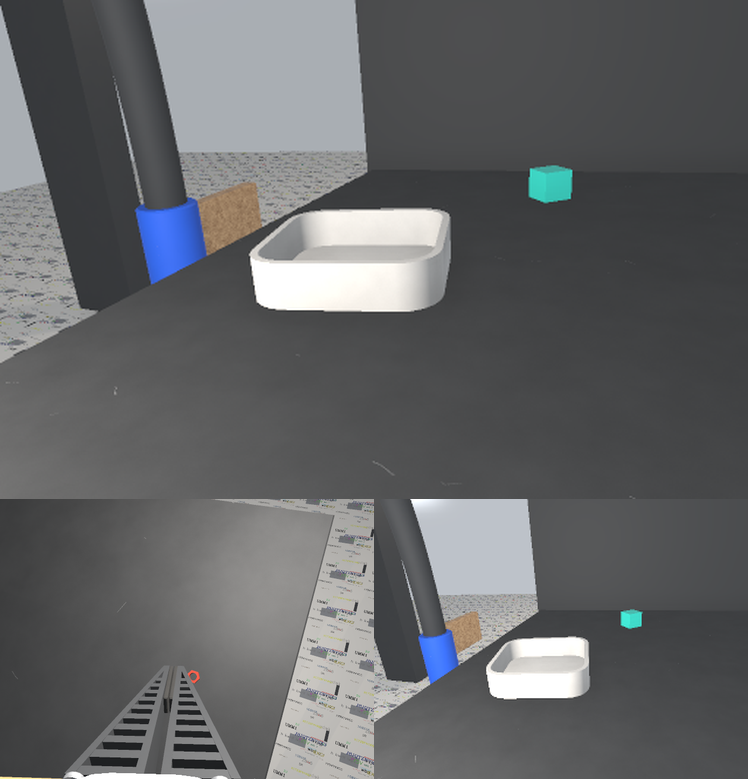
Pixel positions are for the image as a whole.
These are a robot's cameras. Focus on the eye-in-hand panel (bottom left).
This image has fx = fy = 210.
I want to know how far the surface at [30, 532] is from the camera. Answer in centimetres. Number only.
33.3
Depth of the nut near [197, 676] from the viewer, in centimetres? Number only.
22.9
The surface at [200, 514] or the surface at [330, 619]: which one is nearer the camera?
surface at [200, 514]
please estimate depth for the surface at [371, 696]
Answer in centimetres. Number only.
74.2
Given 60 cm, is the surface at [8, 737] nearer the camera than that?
yes
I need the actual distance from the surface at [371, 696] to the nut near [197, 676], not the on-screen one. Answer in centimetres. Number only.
84.7
